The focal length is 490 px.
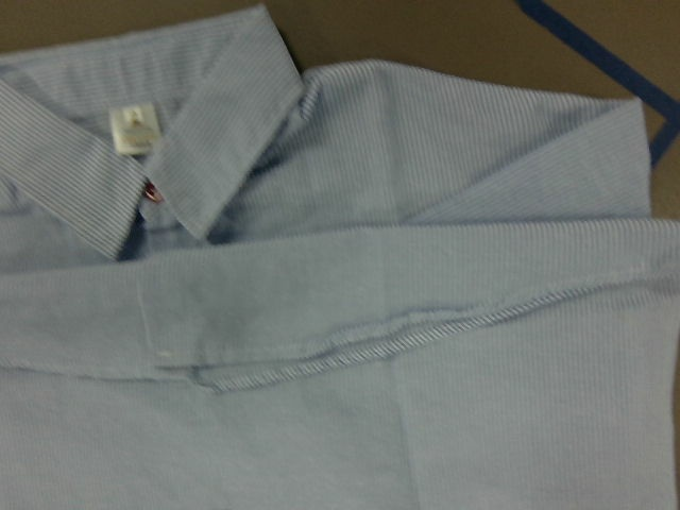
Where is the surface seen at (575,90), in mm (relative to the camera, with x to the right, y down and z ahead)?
(125, -87, 263)

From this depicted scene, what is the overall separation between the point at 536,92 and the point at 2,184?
29.9 centimetres

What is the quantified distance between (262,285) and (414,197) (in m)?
0.098

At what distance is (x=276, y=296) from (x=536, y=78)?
7.27 inches

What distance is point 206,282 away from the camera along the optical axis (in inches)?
10.92

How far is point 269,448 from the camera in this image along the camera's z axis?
288mm

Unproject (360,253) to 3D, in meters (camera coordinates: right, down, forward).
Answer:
(0.011, 0.000, 0.272)

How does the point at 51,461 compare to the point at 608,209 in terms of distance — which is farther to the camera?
the point at 51,461

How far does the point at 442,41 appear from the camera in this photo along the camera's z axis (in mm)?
262

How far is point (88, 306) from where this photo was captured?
283mm

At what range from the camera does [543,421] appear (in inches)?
10.69

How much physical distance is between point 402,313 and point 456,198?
0.070 metres

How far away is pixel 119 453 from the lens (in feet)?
0.939

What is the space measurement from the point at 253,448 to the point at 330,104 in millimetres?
202

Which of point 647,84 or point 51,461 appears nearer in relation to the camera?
point 647,84

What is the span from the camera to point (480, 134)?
0.267 meters

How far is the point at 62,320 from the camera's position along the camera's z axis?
0.938 ft

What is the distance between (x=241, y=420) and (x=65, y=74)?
219 millimetres

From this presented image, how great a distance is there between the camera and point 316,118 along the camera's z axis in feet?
0.881

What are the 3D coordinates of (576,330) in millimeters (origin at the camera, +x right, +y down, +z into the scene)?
(126, 42, 264)

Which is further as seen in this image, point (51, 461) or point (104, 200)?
point (51, 461)
